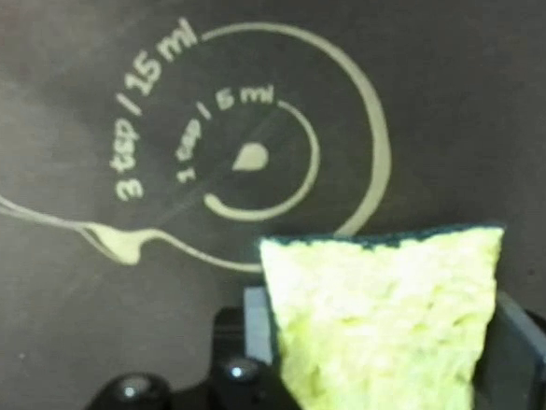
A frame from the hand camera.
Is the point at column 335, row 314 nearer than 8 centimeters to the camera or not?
No.
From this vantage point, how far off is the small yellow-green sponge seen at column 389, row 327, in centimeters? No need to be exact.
15
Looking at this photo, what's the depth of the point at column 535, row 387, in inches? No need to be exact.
5
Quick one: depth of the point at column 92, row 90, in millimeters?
143
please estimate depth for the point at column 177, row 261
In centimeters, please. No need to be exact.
16
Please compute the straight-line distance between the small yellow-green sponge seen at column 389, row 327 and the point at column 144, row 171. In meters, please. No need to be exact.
0.06
